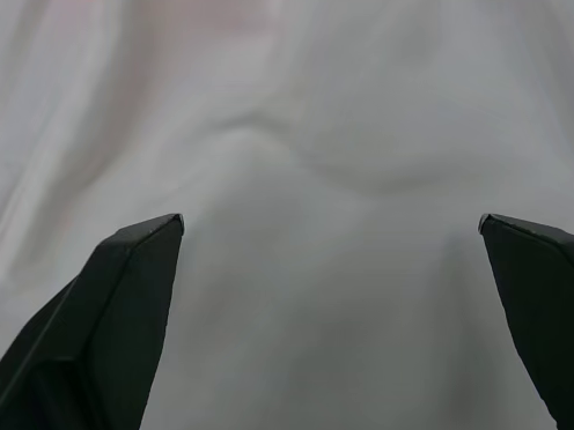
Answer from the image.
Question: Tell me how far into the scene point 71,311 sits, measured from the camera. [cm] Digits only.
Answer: 6.4

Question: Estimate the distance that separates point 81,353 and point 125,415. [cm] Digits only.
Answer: 1.8

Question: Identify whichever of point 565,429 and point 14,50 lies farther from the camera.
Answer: point 14,50

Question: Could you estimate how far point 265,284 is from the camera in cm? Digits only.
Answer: 13.6

